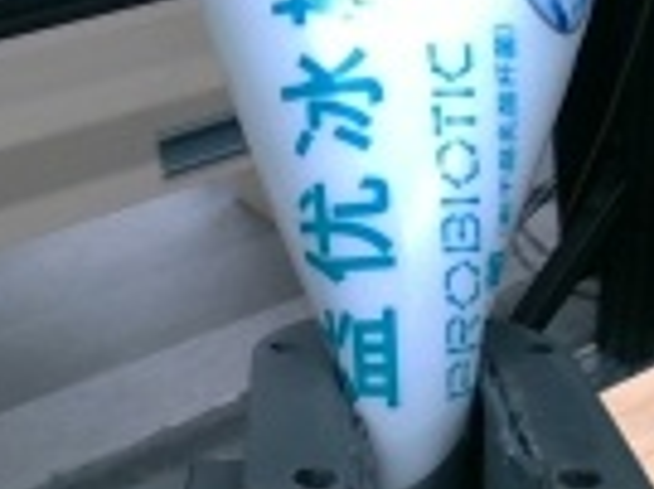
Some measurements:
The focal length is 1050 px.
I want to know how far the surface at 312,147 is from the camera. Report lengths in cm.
8.3 cm

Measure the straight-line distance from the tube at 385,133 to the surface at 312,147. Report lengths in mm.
6 mm

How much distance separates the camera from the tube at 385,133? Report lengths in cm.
8.1 cm

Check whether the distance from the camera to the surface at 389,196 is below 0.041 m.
No

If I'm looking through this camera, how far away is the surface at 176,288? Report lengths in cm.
190.0 cm

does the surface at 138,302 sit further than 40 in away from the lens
Yes

